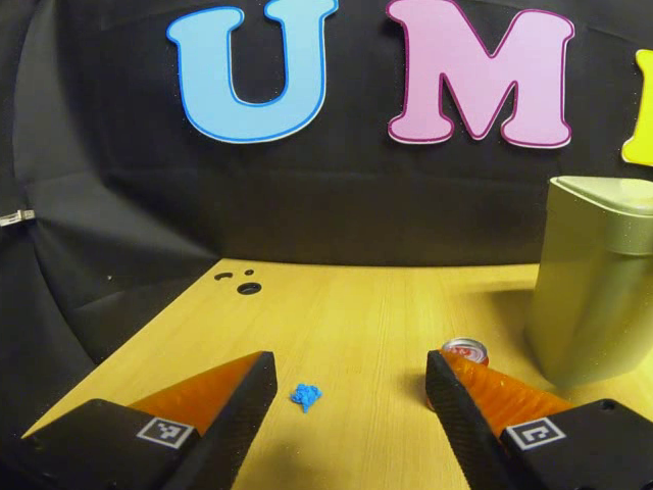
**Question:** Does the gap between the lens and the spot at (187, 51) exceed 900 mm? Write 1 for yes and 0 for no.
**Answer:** 0

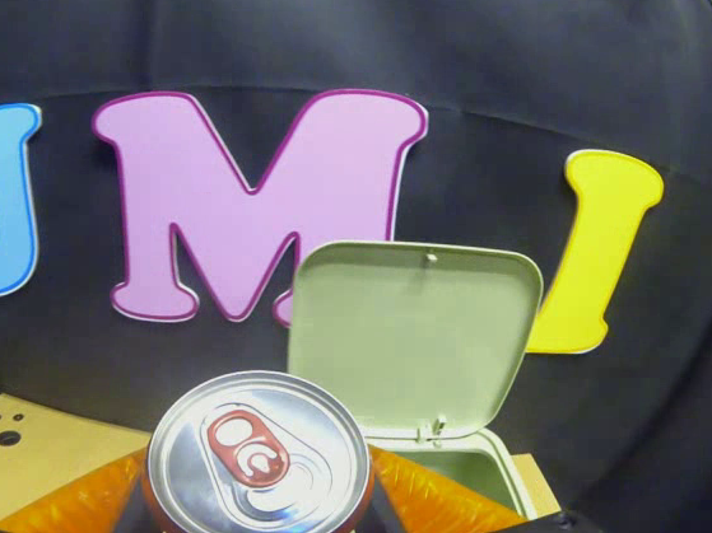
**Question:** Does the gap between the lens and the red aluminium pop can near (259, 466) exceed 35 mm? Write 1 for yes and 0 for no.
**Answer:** 1

